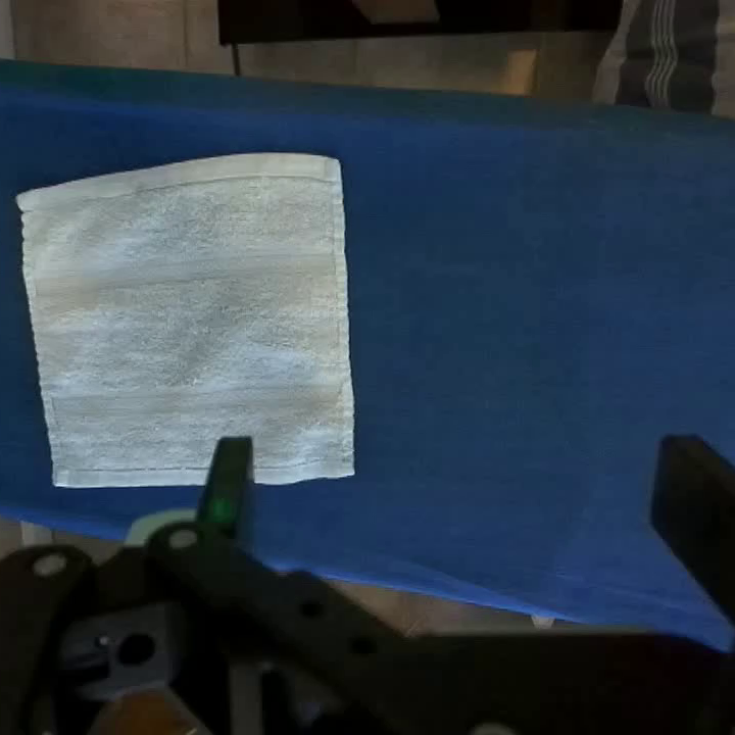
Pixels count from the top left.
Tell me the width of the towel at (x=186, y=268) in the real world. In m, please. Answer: roughly 0.234 m
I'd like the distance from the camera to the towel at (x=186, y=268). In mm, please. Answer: Approximately 525 mm.
